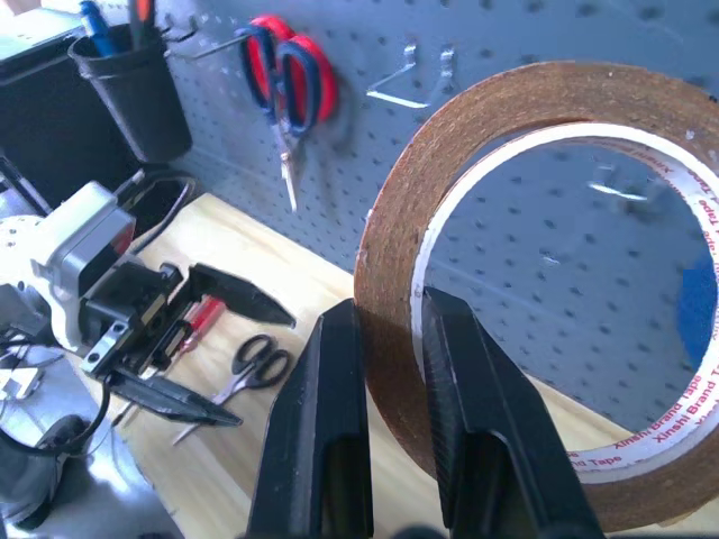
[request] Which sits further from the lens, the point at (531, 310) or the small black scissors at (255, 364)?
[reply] the small black scissors at (255, 364)
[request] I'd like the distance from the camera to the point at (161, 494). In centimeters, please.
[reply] 38.5 cm
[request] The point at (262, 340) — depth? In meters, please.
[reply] 0.472 m
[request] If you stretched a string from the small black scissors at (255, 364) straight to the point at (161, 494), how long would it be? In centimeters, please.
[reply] 13.9 cm
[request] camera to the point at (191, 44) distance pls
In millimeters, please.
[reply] 425 mm
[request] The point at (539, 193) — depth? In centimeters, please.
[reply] 26.3 cm
